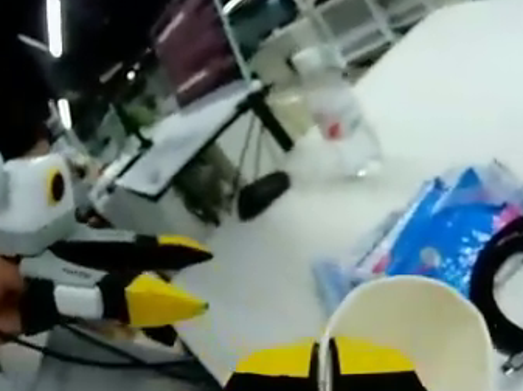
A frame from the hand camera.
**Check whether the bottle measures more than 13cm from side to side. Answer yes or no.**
no

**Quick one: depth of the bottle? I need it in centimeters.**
37cm

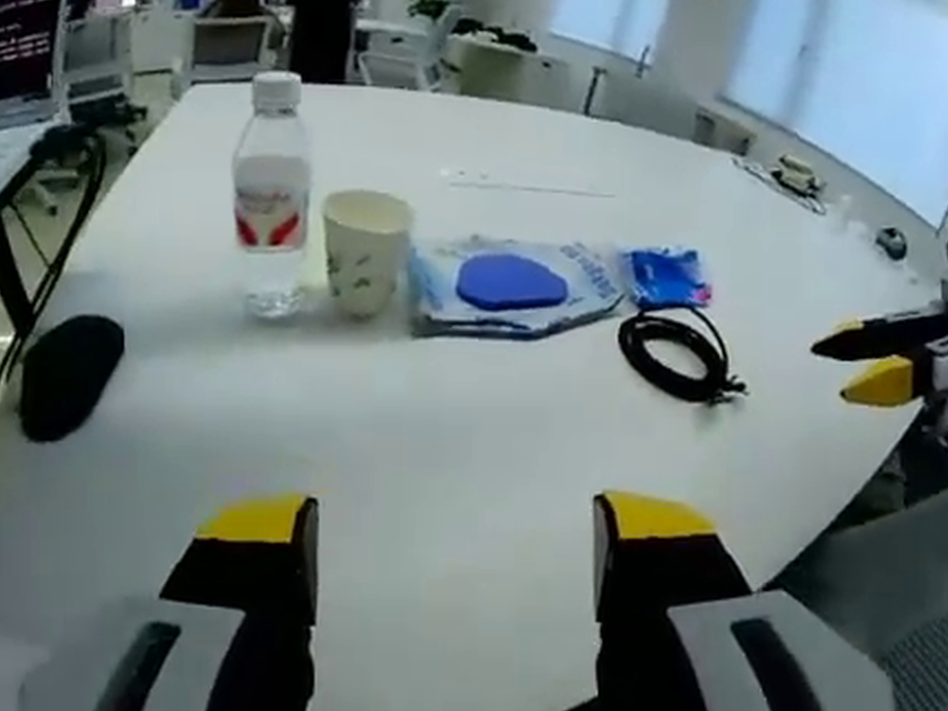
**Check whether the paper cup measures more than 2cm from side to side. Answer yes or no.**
yes

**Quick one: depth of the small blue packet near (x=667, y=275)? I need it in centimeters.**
50cm

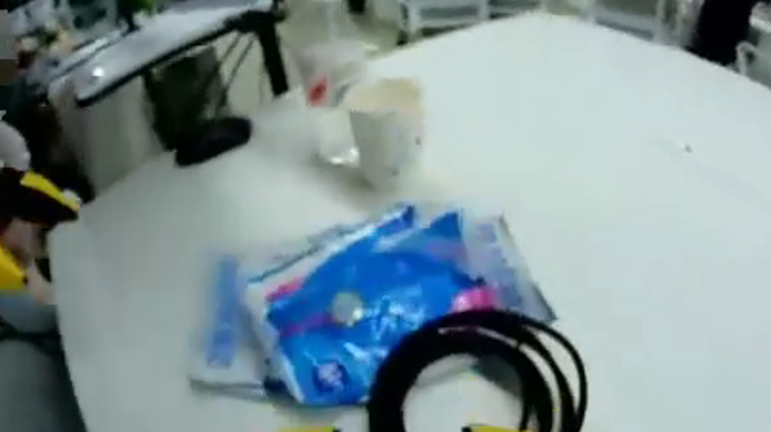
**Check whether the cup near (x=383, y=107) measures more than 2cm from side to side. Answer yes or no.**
yes

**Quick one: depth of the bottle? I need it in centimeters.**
31cm

